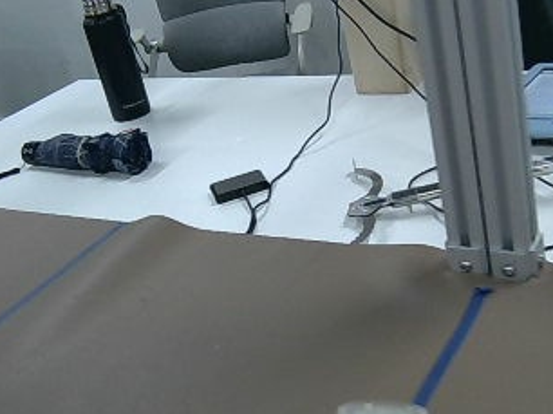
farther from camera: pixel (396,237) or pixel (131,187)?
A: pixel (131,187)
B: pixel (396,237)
A
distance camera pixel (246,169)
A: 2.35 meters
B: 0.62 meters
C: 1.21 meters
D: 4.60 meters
C
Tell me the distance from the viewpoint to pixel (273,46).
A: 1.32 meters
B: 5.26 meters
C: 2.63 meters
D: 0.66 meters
C
